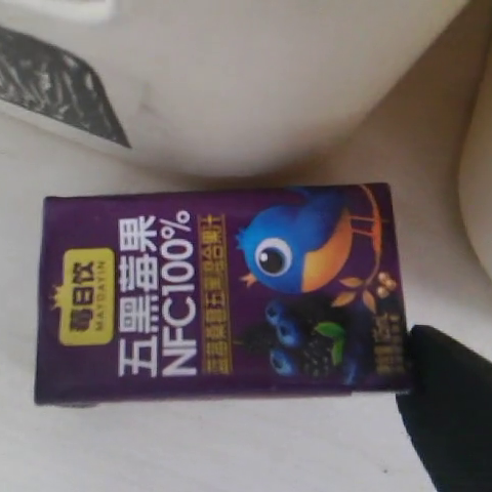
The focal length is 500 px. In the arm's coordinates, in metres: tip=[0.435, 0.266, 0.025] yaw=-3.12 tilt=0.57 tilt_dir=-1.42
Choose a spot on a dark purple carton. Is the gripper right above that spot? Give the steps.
Dark purple carton: pixel (213, 296)
Spot straight below the gripper: (200, 358)
Offset right in the image ≈ 0.003 m
Offset up in the image ≈ 0.014 m
Image right, in the arm's axes = (cos(yaw), sin(yaw)) = (cos(-3.12), sin(-3.12)) = (-1.000, -0.022)
Image up, in the arm's axes = (-sin(yaw), cos(yaw)) = (0.022, -1.000)
Move = offset right × image right + offset up × image up = 0.003 × (-1.000, -0.022) + 0.014 × (0.022, -1.000) = (-0.003, -0.014) m
Goal = tip + move = (0.435, 0.266) + (-0.003, -0.014) = (0.432, 0.252) m
Length of the move = √((-0.003)² + (-0.014)²) = 0.014 m
Lined up (within 0.02 m)? 0.014 < 0.02, so yes
